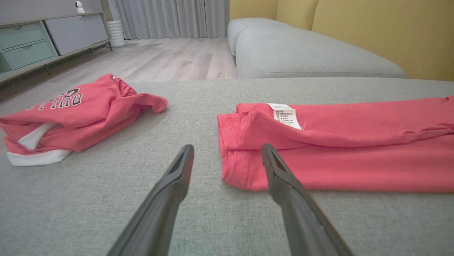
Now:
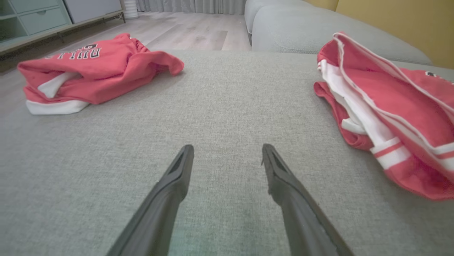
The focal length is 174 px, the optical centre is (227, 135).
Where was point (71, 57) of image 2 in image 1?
[52, 107]
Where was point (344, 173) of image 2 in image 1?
[329, 209]
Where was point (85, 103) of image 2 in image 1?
[67, 151]
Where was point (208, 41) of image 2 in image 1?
[194, 65]
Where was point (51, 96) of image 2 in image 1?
[33, 147]
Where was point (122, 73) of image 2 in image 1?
[104, 118]
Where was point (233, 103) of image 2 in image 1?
[217, 140]
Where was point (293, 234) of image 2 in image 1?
on the gripper
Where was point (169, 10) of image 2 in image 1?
[154, 36]
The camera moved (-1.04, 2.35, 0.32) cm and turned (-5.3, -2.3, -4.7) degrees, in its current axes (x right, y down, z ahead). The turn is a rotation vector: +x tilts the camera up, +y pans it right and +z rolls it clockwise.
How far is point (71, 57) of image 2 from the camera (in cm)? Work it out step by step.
Same point in image 1: (52, 107)
Lens distortion: too large to triangulate
Depth by eye ≈ 19.5 cm
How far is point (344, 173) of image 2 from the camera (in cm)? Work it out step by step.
Same point in image 1: (329, 209)
Lens distortion: small
Corrected for the turn = (329, 209) rotated by (5.3, 2.3, 4.7) degrees = (329, 200)
Shift in y = 200 - 173 = 27 px
Pixels from centre = 200 - 135 = 65 px
Depth = (focal length * move down - pixels from centre * move ahead) / shift = (174 * 2.35 - 65 * 0.32) / 27 = (408.9 - 20.8) / 27 = 388.1 / 27 = 14.4 cm
